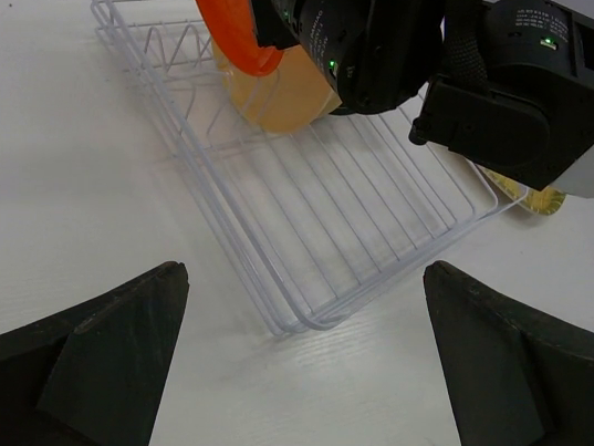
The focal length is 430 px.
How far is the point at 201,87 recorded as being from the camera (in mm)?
492

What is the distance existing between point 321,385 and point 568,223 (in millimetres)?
477

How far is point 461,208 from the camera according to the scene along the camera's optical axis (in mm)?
554

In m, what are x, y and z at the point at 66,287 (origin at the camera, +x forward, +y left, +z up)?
(0.350, 0.181, -0.050)

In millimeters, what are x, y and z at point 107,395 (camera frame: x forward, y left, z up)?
(98, 42, -38)

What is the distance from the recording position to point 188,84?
488 millimetres

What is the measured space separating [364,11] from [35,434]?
0.600ft

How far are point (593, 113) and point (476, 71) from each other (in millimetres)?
56

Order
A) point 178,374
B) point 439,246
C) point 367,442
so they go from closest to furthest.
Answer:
1. point 178,374
2. point 367,442
3. point 439,246

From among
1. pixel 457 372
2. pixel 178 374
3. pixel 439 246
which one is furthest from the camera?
pixel 439 246

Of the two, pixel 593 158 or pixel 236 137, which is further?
pixel 236 137

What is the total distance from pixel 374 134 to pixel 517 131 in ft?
1.27

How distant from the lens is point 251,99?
0.45 m

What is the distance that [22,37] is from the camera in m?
0.44

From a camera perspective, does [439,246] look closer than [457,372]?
No

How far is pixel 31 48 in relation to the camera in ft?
1.44

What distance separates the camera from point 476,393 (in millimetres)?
103

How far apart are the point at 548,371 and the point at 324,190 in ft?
1.39

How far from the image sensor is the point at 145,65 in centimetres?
43.2

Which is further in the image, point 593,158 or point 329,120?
point 329,120

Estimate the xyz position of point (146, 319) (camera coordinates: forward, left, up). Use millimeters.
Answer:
(118, 40, -26)

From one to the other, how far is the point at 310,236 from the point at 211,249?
10.4 centimetres

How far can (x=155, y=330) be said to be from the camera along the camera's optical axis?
124 mm
